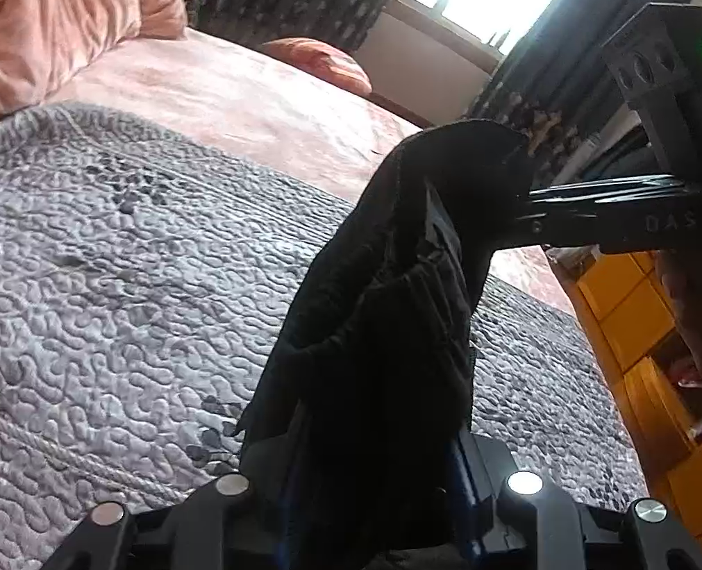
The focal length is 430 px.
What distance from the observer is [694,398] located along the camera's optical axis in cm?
155.4

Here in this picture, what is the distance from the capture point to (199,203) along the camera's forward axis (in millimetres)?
622

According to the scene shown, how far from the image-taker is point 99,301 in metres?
0.420

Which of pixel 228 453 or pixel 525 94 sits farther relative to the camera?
pixel 525 94

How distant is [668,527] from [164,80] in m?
1.137

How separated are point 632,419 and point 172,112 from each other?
2.226 meters

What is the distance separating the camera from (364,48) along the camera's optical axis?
2.868 meters

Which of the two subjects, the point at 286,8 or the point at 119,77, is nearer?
the point at 119,77

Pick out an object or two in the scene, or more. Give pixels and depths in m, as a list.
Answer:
- quilt (65,294): 0.401 m

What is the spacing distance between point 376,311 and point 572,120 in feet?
12.588

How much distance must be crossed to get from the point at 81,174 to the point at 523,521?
0.669 m

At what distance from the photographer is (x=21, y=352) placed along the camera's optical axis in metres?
0.327

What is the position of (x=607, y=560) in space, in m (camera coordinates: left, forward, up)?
(-0.051, 0.061, -0.056)

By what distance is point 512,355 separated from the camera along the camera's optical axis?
74.0cm

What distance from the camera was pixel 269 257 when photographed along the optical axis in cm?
61.5

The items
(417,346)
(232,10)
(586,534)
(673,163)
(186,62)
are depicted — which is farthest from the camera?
(232,10)

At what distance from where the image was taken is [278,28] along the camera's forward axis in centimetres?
271.2

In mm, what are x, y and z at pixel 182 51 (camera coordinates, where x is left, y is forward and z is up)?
(533, 1102, 723)
